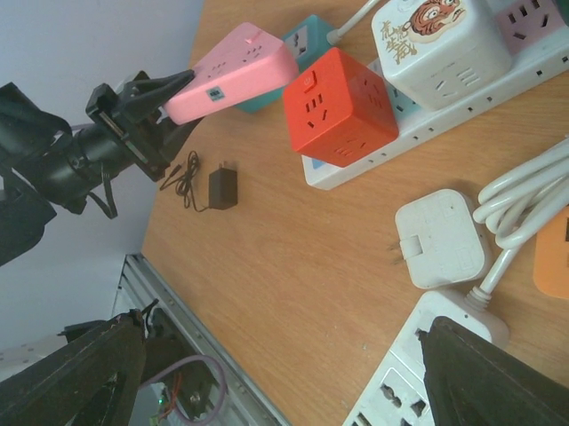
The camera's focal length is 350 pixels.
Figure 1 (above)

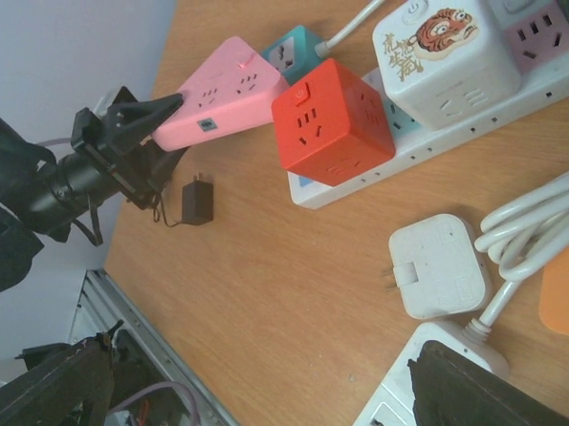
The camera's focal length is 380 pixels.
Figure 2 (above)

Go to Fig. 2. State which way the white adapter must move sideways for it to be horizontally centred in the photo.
left

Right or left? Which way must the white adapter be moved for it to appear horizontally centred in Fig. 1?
left

